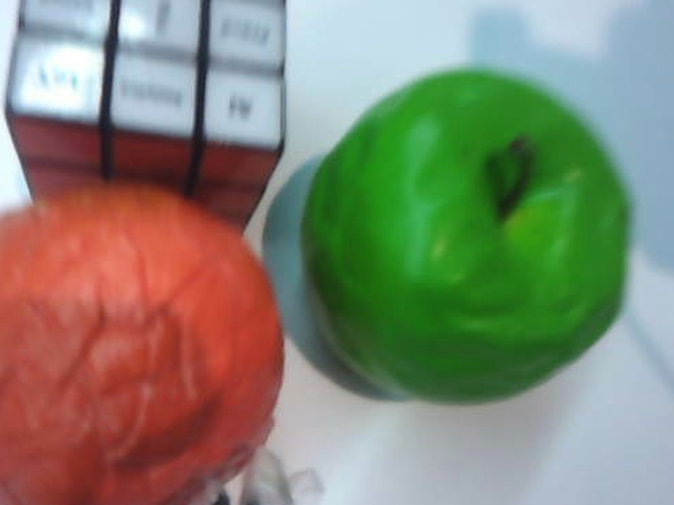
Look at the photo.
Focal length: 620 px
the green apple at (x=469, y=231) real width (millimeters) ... 75
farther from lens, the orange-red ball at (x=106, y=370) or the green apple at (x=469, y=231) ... green apple
